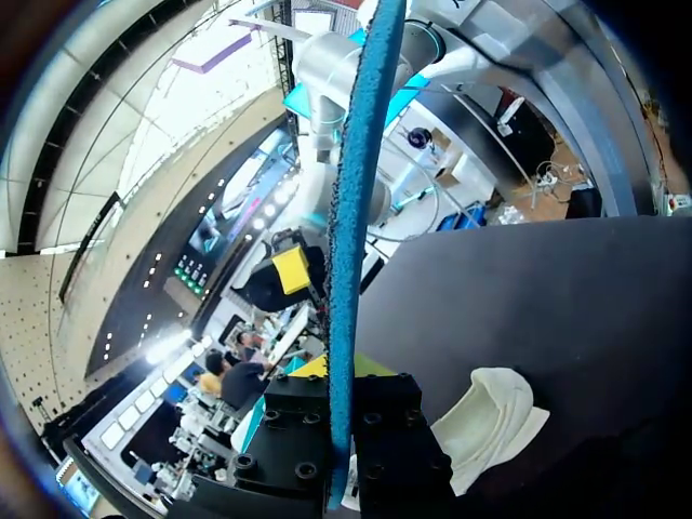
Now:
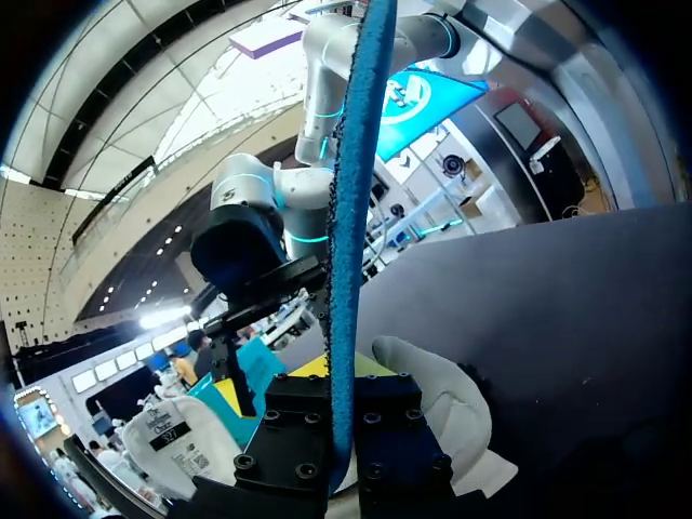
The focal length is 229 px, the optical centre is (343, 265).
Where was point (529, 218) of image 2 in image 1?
[505, 179]
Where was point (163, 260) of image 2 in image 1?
[152, 291]
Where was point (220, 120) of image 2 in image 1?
[173, 138]
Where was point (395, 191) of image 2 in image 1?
hidden
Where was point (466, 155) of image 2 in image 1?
[430, 125]
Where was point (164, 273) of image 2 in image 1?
[156, 303]
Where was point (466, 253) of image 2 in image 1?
[471, 250]
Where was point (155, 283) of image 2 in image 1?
[149, 316]
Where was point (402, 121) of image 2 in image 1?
hidden
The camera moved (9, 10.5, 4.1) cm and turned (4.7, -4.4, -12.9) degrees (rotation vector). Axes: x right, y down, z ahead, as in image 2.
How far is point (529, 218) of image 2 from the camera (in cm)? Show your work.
Same point in image 1: (505, 179)
Lens distortion: too large to triangulate
Estimated depth ≈ 141.8 cm
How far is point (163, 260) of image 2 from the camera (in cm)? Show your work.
Same point in image 1: (152, 291)
Lens distortion: too large to triangulate
Estimated depth ≈ 528.8 cm
